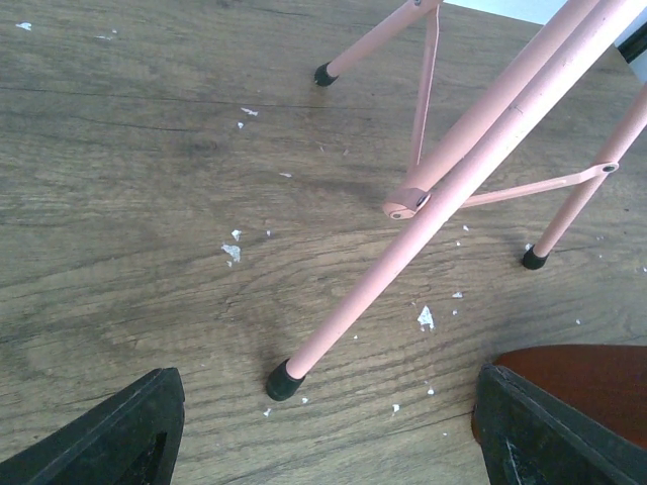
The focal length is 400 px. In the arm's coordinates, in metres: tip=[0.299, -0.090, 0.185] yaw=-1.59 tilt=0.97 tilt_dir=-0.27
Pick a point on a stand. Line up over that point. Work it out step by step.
Stand: pixel (584, 27)
Spot straight below the gripper: (233, 432)
Error right in the image: about 0.080 m
Error up in the image: about 0.116 m
Image right, in the arm's axes = (cos(yaw), sin(yaw)) = (cos(-1.59), sin(-1.59)) = (-0.019, -1.000)
Image up, in the arm's axes = (-sin(yaw), cos(yaw)) = (1.000, -0.019)
Move = error right * image right + error up * image up = 0.080 * (-0.019, -1.000) + 0.116 * (1.000, -0.019) = (0.114, -0.082) m
New position = tip + move = (0.299, -0.090) + (0.114, -0.082) = (0.413, -0.172) m
Distance to move = sqrt(0.114^2 + (-0.082)^2) = 0.140 m
Lined up before the move (within 0.02 m)? 0.140 >= 0.02, so no
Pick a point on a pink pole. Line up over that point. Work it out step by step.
Pink pole: pixel (612, 15)
Spot straight below the gripper: (233, 432)
Error right in the image: about 0.084 m
Error up in the image: about 0.116 m
Image right, in the arm's axes = (cos(yaw), sin(yaw)) = (cos(-1.59), sin(-1.59)) = (-0.019, -1.000)
Image up, in the arm's axes = (-sin(yaw), cos(yaw)) = (1.000, -0.019)
Move = error right * image right + error up * image up = 0.084 * (-0.019, -1.000) + 0.116 * (1.000, -0.019) = (0.114, -0.086) m
New position = tip + move = (0.299, -0.090) + (0.114, -0.086) = (0.413, -0.176) m
Distance to move = sqrt(0.114^2 + (-0.086)^2) = 0.143 m
Lined up before the move (within 0.02 m)? 0.143 >= 0.02, so no
